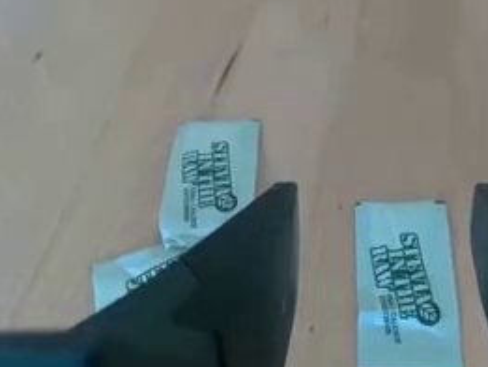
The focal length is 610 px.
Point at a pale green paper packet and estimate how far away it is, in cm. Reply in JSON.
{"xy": [116, 276], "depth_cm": 21.9}
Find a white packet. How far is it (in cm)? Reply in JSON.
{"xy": [408, 308], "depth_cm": 21.2}
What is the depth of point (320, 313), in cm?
21.2
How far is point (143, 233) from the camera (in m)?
0.23
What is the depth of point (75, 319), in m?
0.21
